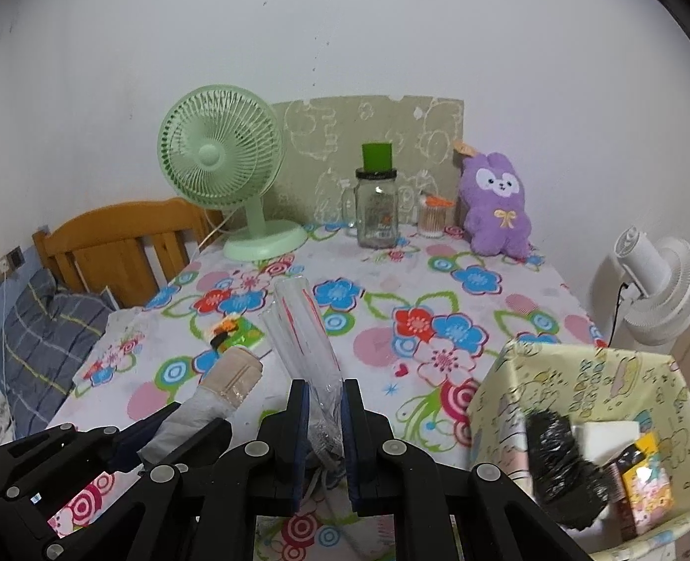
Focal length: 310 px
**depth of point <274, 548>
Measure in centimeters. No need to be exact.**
15

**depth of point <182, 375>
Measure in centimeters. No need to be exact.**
30

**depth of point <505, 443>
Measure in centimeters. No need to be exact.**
13

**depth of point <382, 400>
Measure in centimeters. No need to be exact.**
27

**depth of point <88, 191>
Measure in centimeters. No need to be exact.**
68

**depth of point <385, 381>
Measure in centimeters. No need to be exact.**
29

